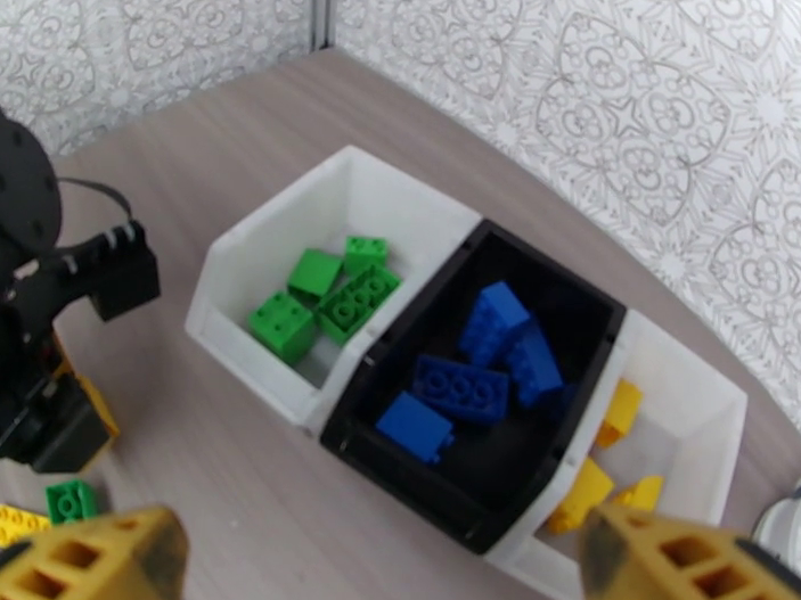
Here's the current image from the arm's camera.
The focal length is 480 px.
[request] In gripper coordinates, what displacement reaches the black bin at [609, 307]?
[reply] right 5.7 inches, down 2.0 inches, forward 8.0 inches
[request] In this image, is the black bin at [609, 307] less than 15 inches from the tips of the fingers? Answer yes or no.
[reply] yes
